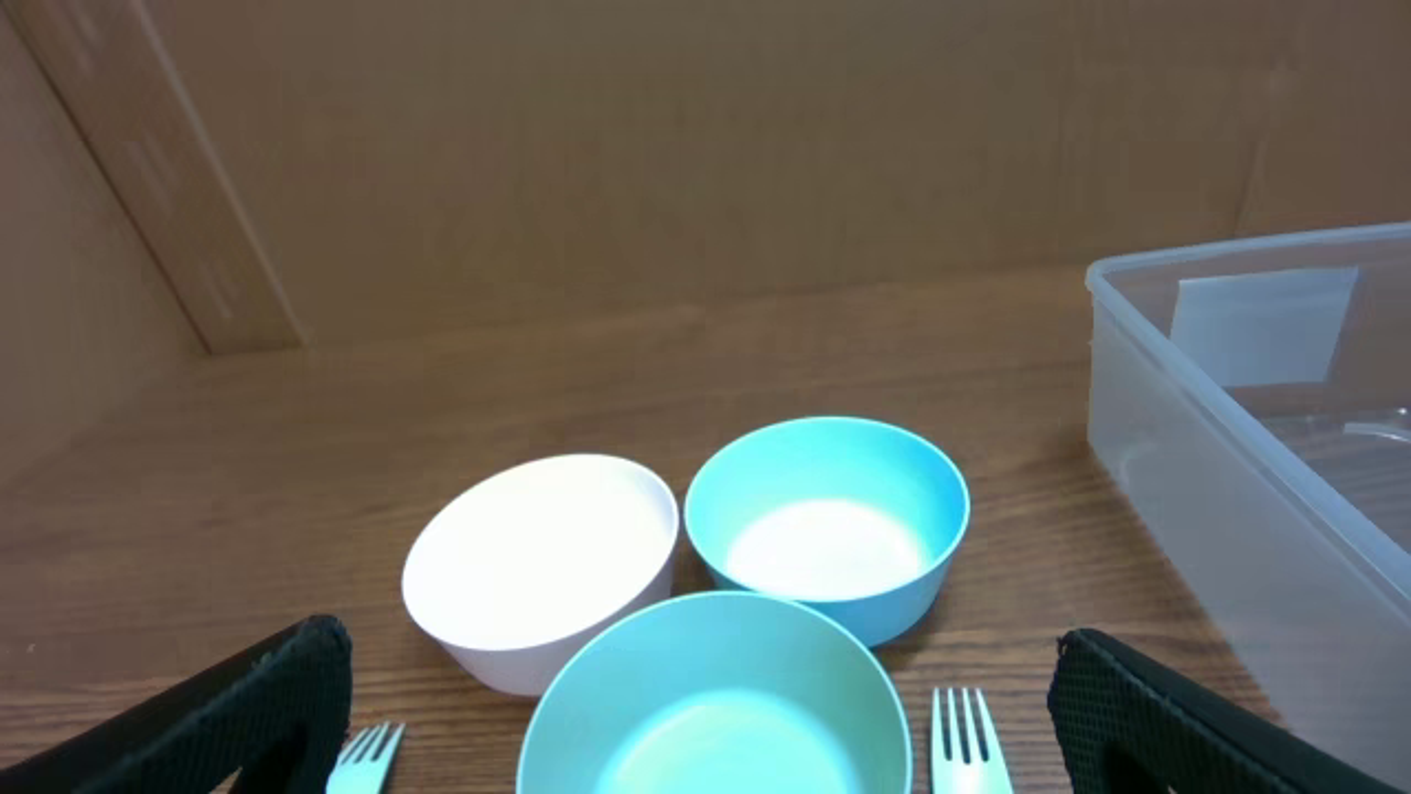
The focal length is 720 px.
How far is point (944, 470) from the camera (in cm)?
31.5
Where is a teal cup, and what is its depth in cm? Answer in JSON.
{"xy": [722, 695], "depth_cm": 27.3}
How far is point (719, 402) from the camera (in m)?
0.47
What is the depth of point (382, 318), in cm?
63.5
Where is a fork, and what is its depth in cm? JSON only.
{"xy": [364, 759], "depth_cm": 27.1}
